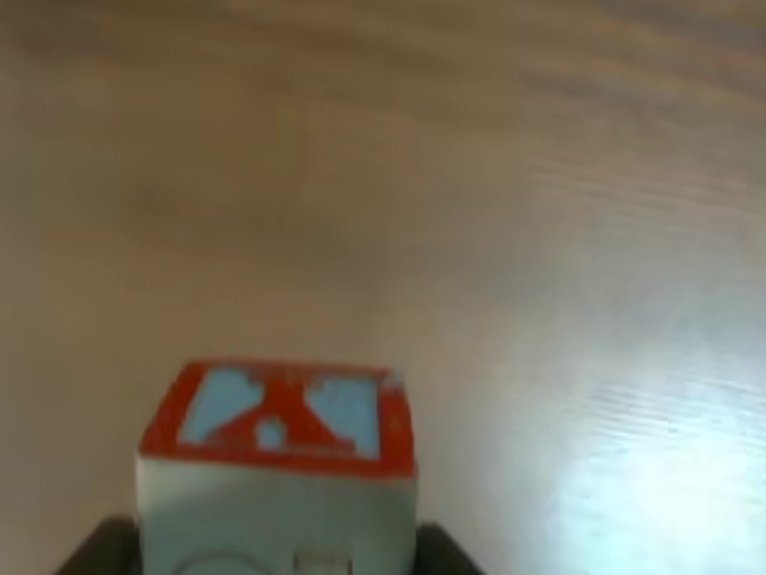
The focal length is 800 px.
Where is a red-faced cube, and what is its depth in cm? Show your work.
Location: (272, 468)
Opposite edges: (142, 528), (413, 542)
Span in pixels = √((413 − 142)² + (542 − 528)²) = 271 px
Actual span ≈ 2.9 cm
Distance from the camera = focal length × actual span / span in pixels = 800 × 2.9 / 271 = 8.6 cm
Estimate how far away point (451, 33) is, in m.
0.18
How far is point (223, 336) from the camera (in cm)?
20.7
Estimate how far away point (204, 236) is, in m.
0.20
